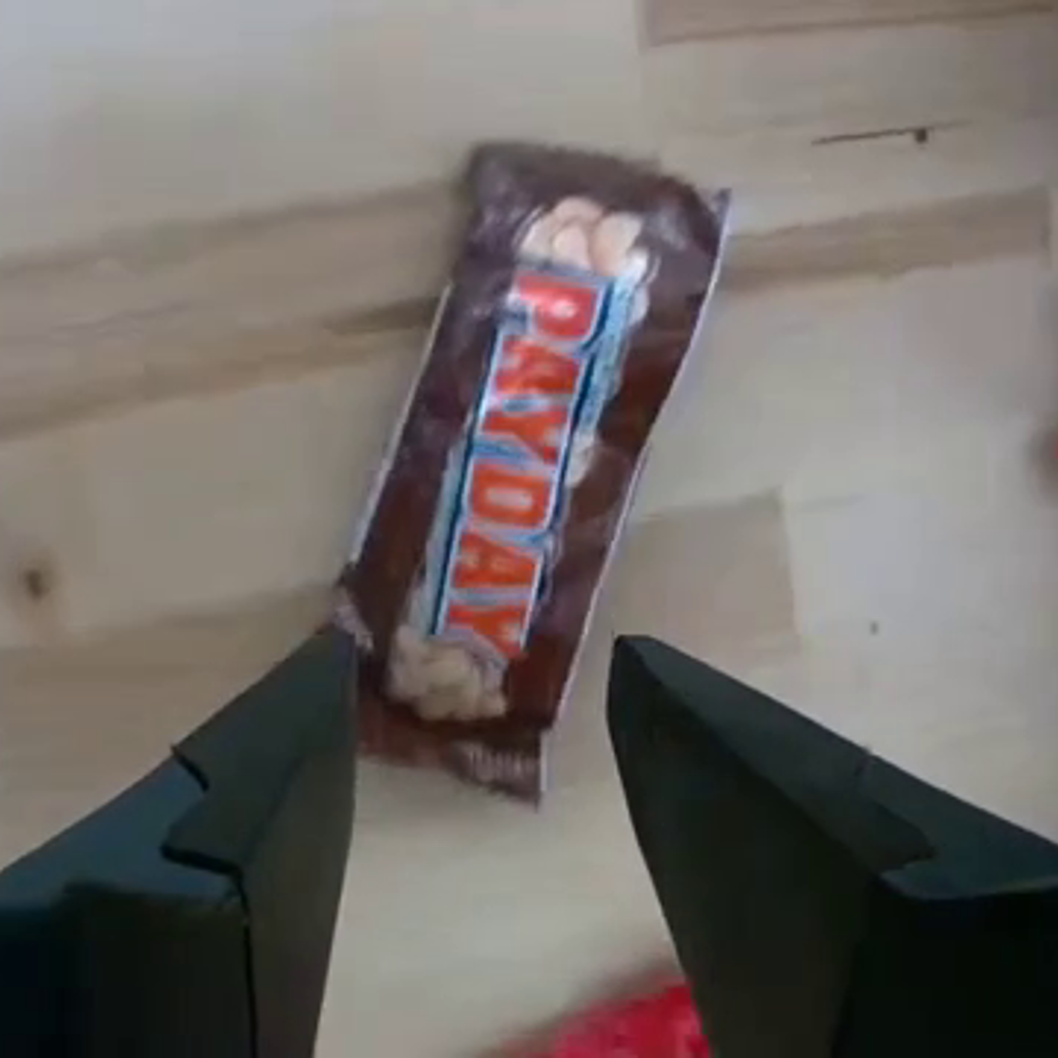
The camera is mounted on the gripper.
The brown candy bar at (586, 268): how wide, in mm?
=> That'd be about 35 mm.
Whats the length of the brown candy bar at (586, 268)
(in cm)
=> 9.5 cm.
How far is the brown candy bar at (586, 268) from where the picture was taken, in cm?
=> 13.5 cm from the camera.
